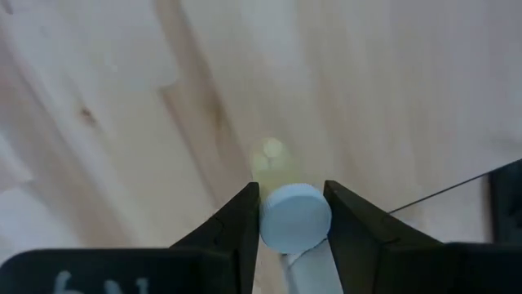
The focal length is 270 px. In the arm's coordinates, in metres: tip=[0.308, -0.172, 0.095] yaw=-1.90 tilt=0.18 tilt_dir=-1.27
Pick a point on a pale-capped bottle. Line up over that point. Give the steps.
Pale-capped bottle: at (295, 220)
Going straight down, the gripper lands at: (290, 193)
Offset right in the image ~ -0.003 m
Offset up in the image ~ -0.001 m
Image right, in the arm's axes = (cos(yaw), sin(yaw)) = (cos(-1.90), sin(-1.90)) = (-0.323, -0.946)
Image up, in the arm's axes = (-sin(yaw), cos(yaw)) = (0.946, -0.323)
Move = offset right * image right + offset up * image up = -0.003 * (-0.323, -0.946) + (-0.001) * (0.946, -0.323) = (0.000, 0.003) m
New position = tip + move = (0.308, -0.172) + (0.000, 0.003) = (0.308, -0.169) m
Length of the move = sqrt(0.000**2 + 0.003**2) = 0.003 m
Already lined up (within 0.02 m)? 0.003 < 0.02, so yes
